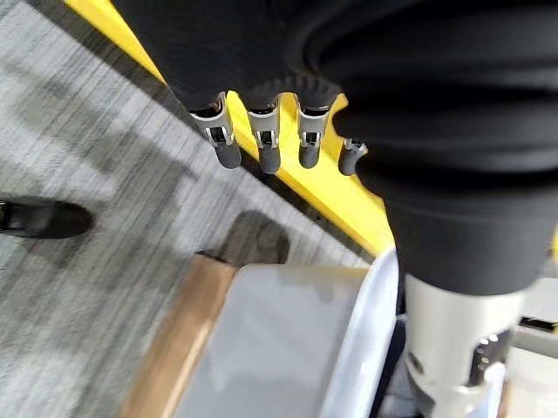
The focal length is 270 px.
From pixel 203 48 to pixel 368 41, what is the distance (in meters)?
0.044

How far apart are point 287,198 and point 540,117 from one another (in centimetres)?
72.2

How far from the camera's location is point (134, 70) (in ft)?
1.723

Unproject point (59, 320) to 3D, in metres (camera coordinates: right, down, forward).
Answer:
(-0.385, 0.162, 0.463)

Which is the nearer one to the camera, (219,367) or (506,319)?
(506,319)

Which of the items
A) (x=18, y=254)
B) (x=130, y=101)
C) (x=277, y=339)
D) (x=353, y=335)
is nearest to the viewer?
(x=353, y=335)

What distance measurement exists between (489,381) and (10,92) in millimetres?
653

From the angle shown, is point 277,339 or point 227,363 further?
point 227,363

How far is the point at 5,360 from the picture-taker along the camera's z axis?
1.380 feet

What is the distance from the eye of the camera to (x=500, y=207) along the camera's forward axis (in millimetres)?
48

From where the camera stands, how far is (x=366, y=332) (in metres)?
0.200

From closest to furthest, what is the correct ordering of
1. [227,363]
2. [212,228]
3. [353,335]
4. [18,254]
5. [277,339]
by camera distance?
[353,335] → [277,339] → [227,363] → [18,254] → [212,228]

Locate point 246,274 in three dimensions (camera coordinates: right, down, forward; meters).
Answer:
(-0.062, 0.078, 0.425)

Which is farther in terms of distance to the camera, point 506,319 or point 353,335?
point 353,335

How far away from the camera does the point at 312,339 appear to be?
27.0cm

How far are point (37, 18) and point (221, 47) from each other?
617 millimetres

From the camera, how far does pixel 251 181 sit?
26.88 inches

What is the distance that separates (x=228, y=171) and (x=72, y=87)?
12.30 inches

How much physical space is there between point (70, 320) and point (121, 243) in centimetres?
15.1

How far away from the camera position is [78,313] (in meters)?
0.478

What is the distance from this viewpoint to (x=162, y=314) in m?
0.560

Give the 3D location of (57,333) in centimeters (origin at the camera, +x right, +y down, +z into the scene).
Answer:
(-38.8, 18.5, 46.1)

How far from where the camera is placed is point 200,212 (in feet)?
1.980
